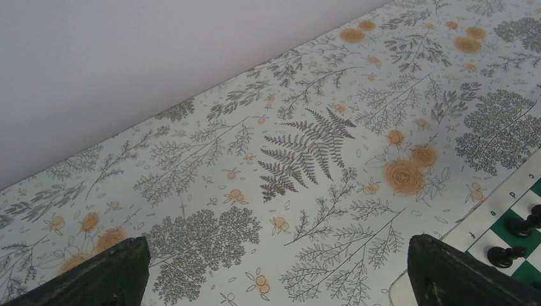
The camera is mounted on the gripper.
Input: How far is the small black pawn seen at <500, 255> from me, looking through this camera?
Output: 259 mm.
Input: How far is the floral cloth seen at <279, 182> from me, looking through this camera?
Output: 320 mm.
Input: From the gripper's perspective, how far above or below its aim is the small black pawn seen at <500, 255>?
Output: Down: 127 mm.
Input: Is the small black pawn seen at <500, 255> further left than the gripper is? Reply YES or NO.
Output: NO.
Input: What's the left-right separation from the fingertips to the floral cloth?
Output: Right: 4 mm.
